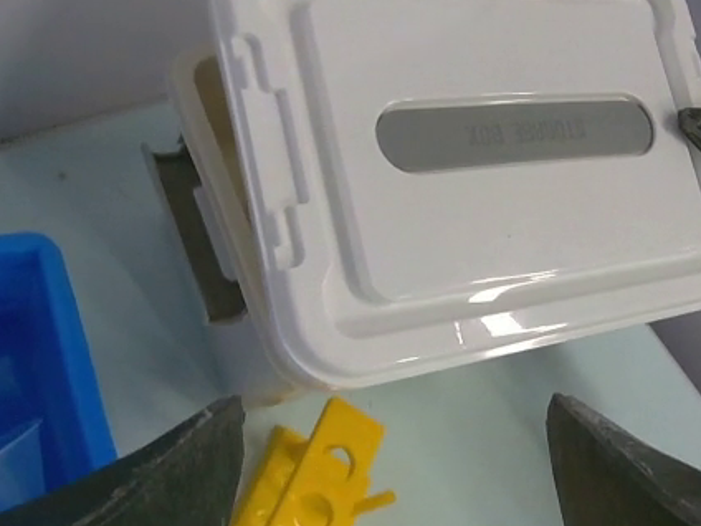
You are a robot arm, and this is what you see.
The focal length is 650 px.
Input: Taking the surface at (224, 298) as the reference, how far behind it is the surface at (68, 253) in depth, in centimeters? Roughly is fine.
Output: 10
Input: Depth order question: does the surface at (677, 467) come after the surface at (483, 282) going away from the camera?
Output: Nope
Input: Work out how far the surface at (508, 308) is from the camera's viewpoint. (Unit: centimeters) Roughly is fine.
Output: 31
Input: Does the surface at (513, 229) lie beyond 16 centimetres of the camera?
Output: Yep
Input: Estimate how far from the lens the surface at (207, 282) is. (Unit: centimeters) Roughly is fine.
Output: 34
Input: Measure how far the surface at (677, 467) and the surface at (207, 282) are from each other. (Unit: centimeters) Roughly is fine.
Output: 27
